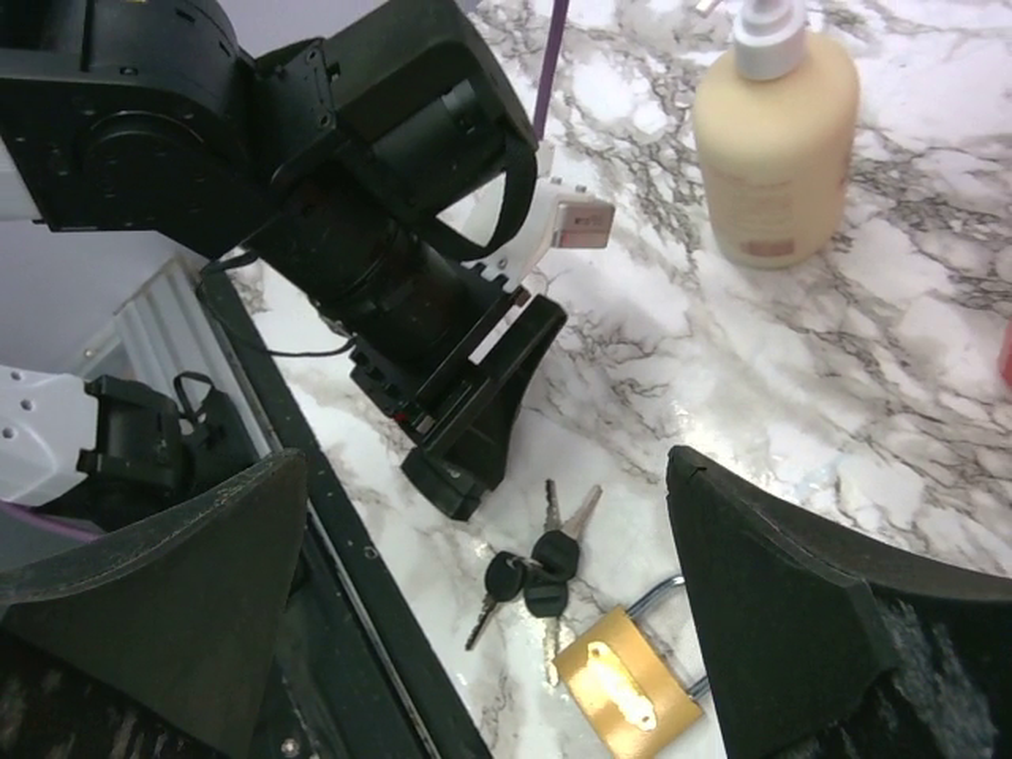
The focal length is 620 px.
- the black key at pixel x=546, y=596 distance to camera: 36 cm
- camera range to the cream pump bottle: 28 cm
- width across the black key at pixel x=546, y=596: 3 cm
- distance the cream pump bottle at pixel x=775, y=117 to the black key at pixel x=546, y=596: 28 cm
